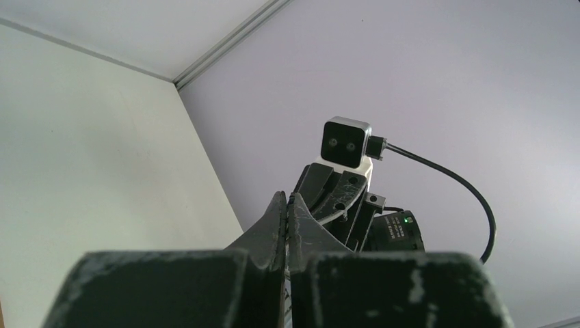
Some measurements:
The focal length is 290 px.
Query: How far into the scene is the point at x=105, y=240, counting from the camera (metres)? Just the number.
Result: 0.477
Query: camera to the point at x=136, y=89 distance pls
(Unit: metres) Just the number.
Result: 0.746
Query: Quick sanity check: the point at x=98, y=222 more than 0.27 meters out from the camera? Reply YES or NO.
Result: YES
